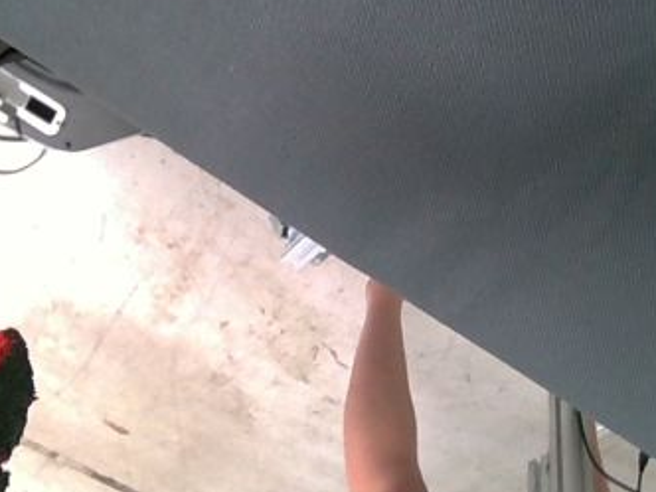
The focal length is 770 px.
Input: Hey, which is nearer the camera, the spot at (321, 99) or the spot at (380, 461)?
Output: Going with the spot at (321, 99).
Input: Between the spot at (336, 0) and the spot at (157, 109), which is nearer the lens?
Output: The spot at (336, 0) is nearer.
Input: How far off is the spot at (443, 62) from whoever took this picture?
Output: Looks like 19.4 cm.
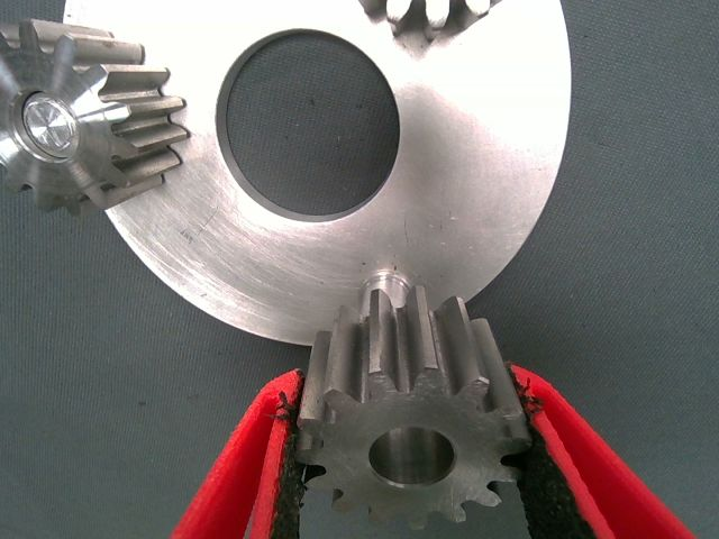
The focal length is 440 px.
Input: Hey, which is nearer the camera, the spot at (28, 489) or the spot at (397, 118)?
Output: Going with the spot at (397, 118).
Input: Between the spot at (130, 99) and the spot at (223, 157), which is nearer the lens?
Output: The spot at (130, 99) is nearer.
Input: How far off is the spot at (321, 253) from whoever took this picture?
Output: Looks like 13.2 cm.
